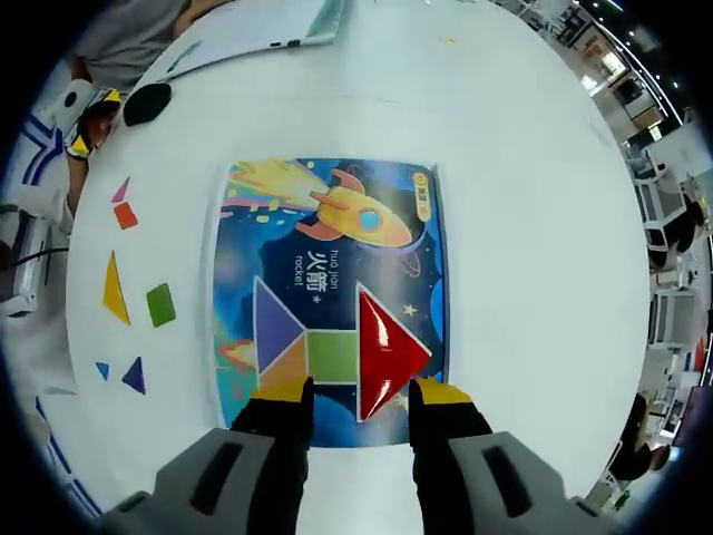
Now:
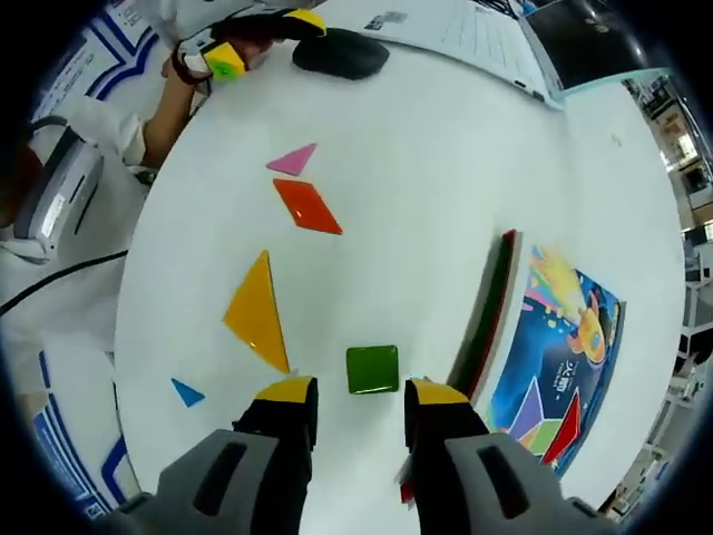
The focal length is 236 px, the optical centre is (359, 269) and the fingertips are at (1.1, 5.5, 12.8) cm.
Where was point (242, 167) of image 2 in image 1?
[100, 207]
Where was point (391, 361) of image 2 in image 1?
[166, 294]
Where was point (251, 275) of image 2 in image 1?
[108, 269]
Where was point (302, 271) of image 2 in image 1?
[125, 255]
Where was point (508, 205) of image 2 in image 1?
[234, 147]
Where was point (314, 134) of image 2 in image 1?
[131, 169]
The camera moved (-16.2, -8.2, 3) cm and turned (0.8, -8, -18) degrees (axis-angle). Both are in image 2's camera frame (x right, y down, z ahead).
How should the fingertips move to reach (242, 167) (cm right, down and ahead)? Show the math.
In image 1: (100, 207)
Lens distortion: too large to triangulate
Depth by eye ≈ 15.7 cm
Right of the camera ≈ -9.3 cm
Down from the camera ≈ -8.1 cm
From the fingertips = (right, down, depth) − fingertips = (-9.3, -8.1, 15.7) − (1.1, 5.5, 12.8) = (-10.4, -13.6, 2.9) cm
If I closed now, would that point be between the fingertips? no
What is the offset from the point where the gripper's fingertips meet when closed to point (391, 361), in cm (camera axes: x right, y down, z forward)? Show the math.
In image 1: (166, 294)
Lens distortion: too large to triangulate
Depth by eye ≈ 14.0 cm
Right of the camera ≈ 2.0 cm
Down from the camera ≈ 5.8 cm
From the fingertips = (right, down, depth) − fingertips = (2.0, 5.8, 14.0) − (1.1, 5.5, 12.8) = (0.9, 0.3, 1.2) cm
If I closed now, would that point be between the fingertips? maybe
